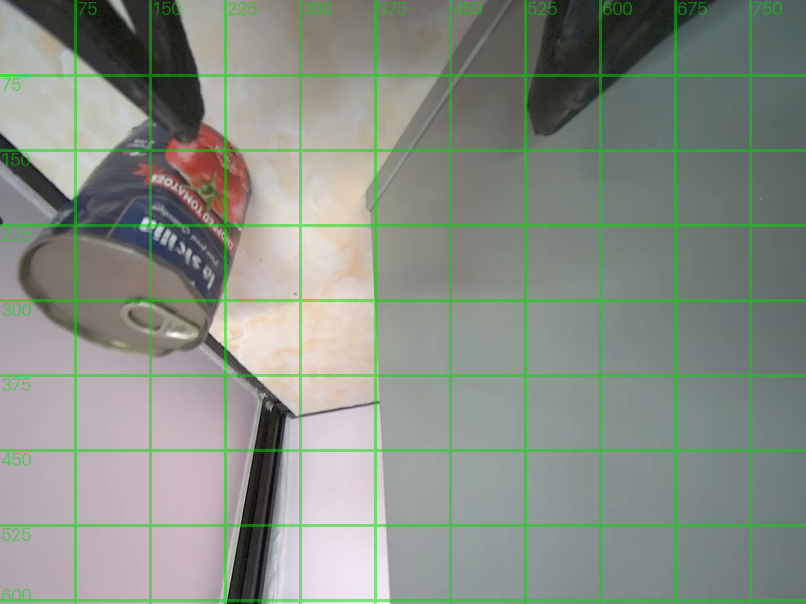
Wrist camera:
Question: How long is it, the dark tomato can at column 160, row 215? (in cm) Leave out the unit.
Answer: 12.6

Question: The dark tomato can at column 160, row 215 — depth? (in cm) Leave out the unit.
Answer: 14.6

